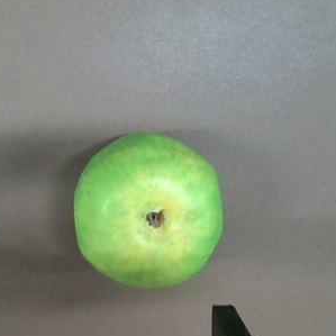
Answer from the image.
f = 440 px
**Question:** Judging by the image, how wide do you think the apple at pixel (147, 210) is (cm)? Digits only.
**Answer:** 7.1

